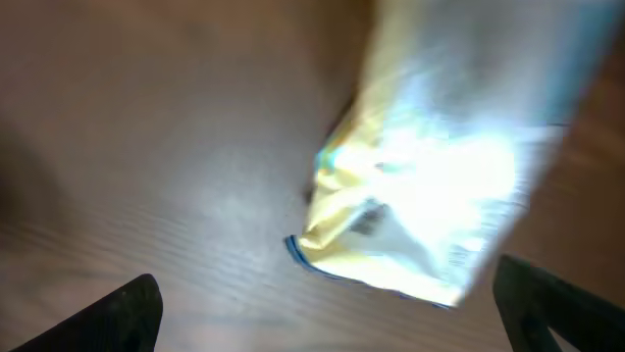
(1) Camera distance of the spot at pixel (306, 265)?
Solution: 9.5 inches.
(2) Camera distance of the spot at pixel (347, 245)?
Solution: 8.2 inches.
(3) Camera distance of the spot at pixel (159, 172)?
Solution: 8.8 inches.
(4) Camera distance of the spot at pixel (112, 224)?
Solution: 9.3 inches.
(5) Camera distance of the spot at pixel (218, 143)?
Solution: 8.5 inches.
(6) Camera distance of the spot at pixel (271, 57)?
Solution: 7.8 inches.
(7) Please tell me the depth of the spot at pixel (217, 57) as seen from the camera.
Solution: 7.8 inches.
